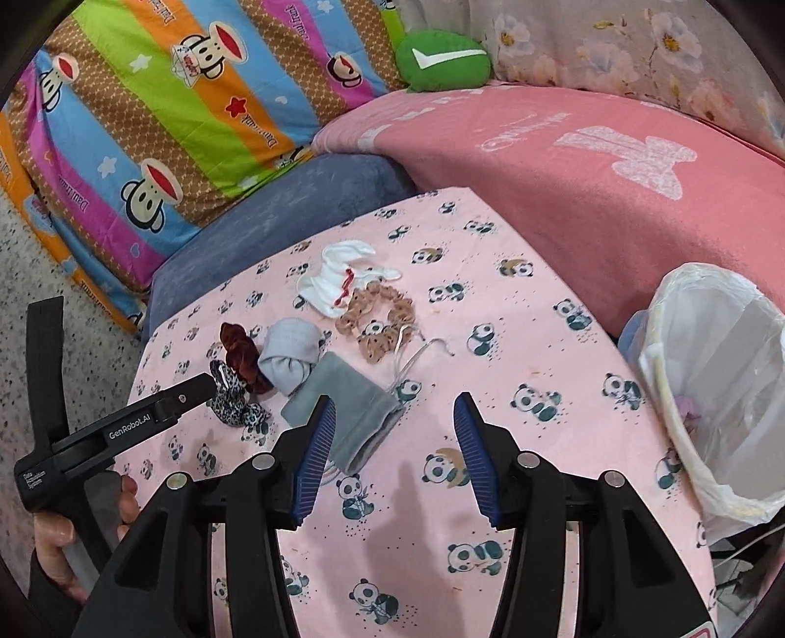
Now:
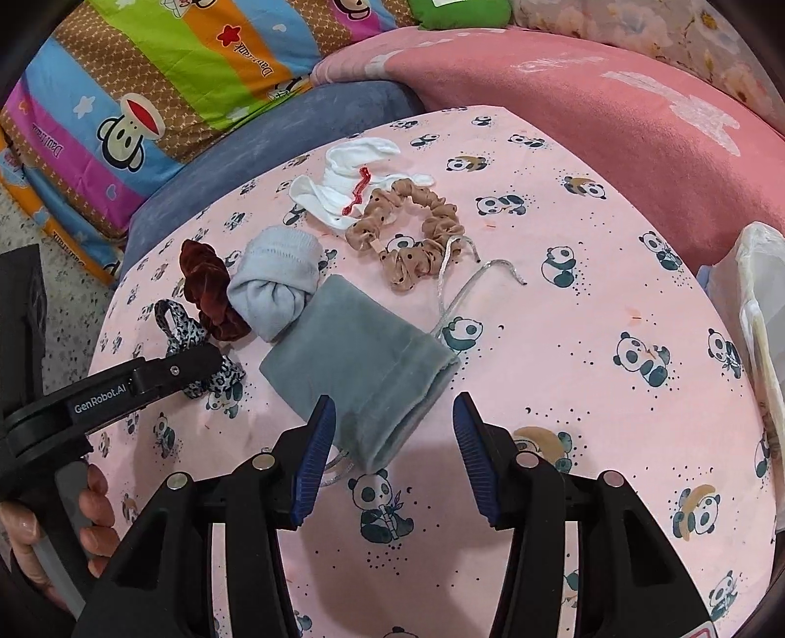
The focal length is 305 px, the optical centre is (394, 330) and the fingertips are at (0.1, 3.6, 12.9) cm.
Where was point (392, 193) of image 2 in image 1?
[367, 292]
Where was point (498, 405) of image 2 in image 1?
[427, 434]
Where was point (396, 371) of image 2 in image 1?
[365, 414]
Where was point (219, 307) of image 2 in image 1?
[252, 372]
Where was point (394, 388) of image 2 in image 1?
[363, 424]
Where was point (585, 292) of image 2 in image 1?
[496, 357]
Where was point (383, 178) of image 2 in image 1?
[364, 274]
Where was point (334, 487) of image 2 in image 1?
[327, 486]
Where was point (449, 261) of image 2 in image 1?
[402, 342]
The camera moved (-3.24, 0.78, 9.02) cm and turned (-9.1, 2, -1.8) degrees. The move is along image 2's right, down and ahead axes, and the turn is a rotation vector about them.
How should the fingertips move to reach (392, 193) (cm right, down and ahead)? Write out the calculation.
Match in image 1: (367, 292)
Lens distortion: too large to triangulate
Depth by eye ≈ 18.5 cm
Right of the camera ≈ -0.1 cm
Down from the camera ≈ -8.9 cm
Offset = (right, down, depth) - fingertips = (-0.1, -8.9, 18.5) - (0.1, 3.6, 12.9) = (-0.2, -12.5, 5.6) cm
Between the fingers? no
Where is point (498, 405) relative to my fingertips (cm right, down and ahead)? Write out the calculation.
Match in image 1: (427, 434)
Lens distortion: small
With the camera's turn undone = (427, 434) rotated by (9.1, -2, 1.8) degrees = (413, 383)
Shift in x = 413 - 498 = -85 px
Pixels from centre = 413 - 394 = 19 px
Depth = (focal length * move right - pixels from centre * move ahead) / shift = (305 * (-3.24) - 19 * 9.02) / (-85) = (-988.2 - 171.38) / (-85) = -1159.58 / (-85) = 13.6 cm
Right of the camera ≈ 4.9 cm
Down from the camera ≈ 3.5 cm
Offset = (right, down, depth) - fingertips = (4.9, 3.5, 13.6) - (0.1, 3.6, 12.9) = (4.8, -0.1, 0.7) cm
Between the fingers? maybe
